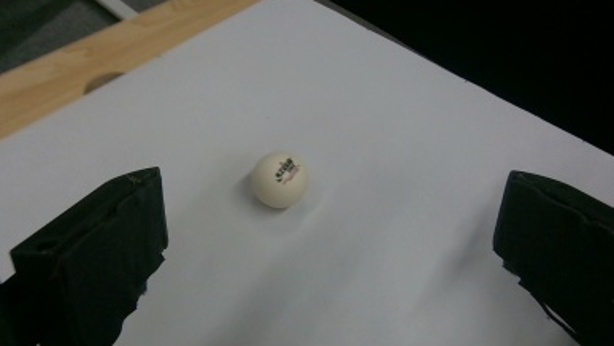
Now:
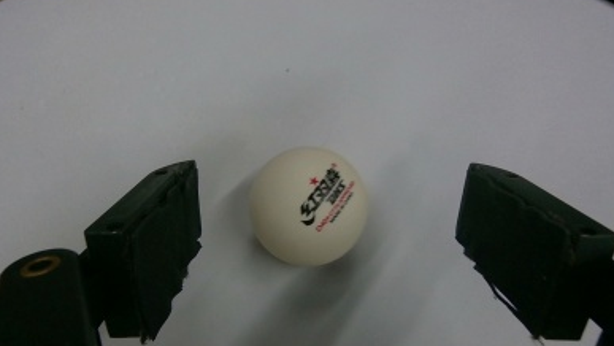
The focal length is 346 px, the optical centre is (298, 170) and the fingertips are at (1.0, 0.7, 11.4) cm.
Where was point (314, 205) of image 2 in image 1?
[281, 173]
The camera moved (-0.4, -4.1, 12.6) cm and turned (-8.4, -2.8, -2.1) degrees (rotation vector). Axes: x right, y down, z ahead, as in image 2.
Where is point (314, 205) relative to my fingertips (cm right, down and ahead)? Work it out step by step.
In image 1: (281, 173)
Lens distortion: small
Corrected for the turn = (281, 173) rotated by (8.4, 2.8, 2.1) degrees = (299, 122)
Disparity in y = 122 - 205 = -83 px
Pixels from centre = 122 - 170 = -48 px
Depth = (focal length × move down - pixels from centre × move ahead) / disparity = (346 × (-4.1) - (-48) × 12.6) / (-83) = (-1418.6 - (-604.8)) / (-83) = -813.8 / (-83) = 9.8 cm
Right of the camera = (x - centre x) × depth / focal length = (314 - 298) × 9.8 / 346 = 0.5 cm
Down from the camera = (y - centre y) × depth / focal length = (205 - 170) × 9.8 / 346 = 1.0 cm
From the fingertips = (right, down, depth) - fingertips = (0.5, 1.0, 9.8) - (1.0, 0.7, 11.4) = (-0.5, 0.3, -1.6) cm
Would closing now pinch that exact spot? yes
